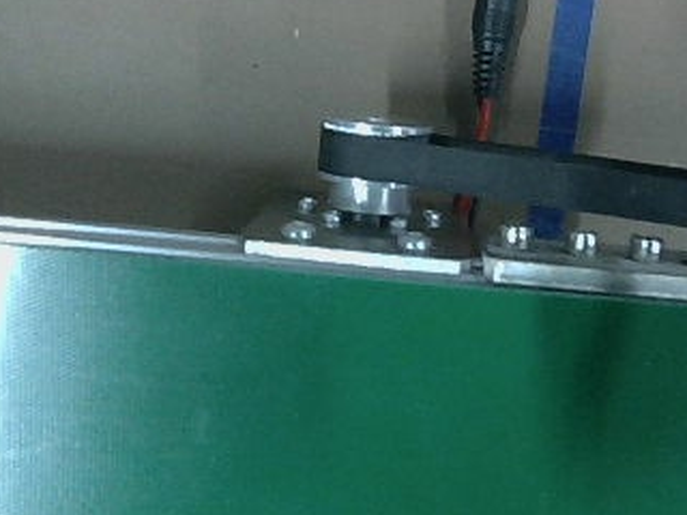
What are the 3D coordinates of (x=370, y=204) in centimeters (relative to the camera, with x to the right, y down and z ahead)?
(0.6, -1.2, 22.4)

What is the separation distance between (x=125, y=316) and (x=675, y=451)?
0.398 feet

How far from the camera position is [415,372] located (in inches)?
8.34

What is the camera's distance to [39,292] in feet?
0.70

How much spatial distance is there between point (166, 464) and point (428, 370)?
6.1 centimetres

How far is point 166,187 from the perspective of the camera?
274 mm

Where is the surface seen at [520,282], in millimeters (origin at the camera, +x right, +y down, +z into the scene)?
(37, 5, 204)

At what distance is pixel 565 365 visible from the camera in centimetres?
20.9

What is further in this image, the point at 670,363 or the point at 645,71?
the point at 645,71

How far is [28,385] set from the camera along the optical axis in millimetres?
219

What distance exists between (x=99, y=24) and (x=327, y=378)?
0.384 ft

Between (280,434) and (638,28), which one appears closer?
(280,434)

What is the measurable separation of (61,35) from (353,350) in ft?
0.40

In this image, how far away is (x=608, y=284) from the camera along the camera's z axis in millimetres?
202

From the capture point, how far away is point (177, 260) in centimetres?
21.0

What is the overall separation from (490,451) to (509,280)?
0.130ft

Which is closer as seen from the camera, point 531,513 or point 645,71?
point 531,513

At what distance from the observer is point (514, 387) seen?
0.692 ft

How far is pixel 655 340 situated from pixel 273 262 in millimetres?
82

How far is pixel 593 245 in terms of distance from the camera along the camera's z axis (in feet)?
0.69

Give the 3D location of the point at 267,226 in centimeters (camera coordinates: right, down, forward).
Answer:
(-1.6, -0.7, 21.8)
